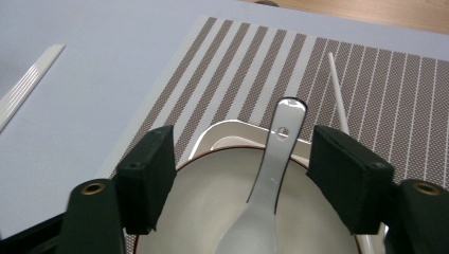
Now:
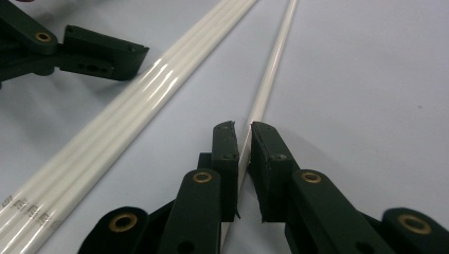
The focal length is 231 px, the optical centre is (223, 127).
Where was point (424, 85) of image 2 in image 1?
[107, 91]
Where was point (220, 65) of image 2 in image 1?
[24, 106]
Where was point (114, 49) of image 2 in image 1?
moved
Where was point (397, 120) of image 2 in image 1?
[93, 109]
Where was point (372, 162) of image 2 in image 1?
[80, 129]
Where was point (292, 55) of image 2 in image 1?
[57, 93]
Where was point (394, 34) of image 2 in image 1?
[101, 71]
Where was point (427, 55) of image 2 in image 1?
[111, 77]
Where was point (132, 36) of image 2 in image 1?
out of view
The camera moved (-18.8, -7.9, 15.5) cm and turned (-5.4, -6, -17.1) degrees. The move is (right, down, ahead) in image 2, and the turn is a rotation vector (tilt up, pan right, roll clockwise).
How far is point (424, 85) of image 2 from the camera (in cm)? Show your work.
Match in image 1: (107, 91)
Lens distortion: small
With the camera's turn undone = (107, 91) rotated by (5.4, 6, 17.1) degrees = (151, 42)
Shift in x = 151 - 424 = -273 px
Pixels from centre = 151 - 223 = -72 px
Depth = (focal length × move right - pixels from centre × move ahead) / shift = (231 × (-18.8) - (-72) × 15.5) / (-273) = (-4342.8 - (-1116)) / (-273) = -3226.8 / (-273) = 11.8 cm
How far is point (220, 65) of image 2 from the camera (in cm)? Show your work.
Match in image 1: (24, 106)
Lens distortion: small
With the camera's turn undone = (24, 106) rotated by (5.4, 6, 17.1) degrees = (75, 35)
Shift in x = 75 - 220 = -145 px
Pixels from centre = 75 - 223 = -148 px
Depth = (focal length × move right - pixels from centre × move ahead) / shift = (231 × (-18.8) - (-148) × 15.5) / (-145) = (-4342.8 - (-2294)) / (-145) = -2048.8 / (-145) = 14.1 cm
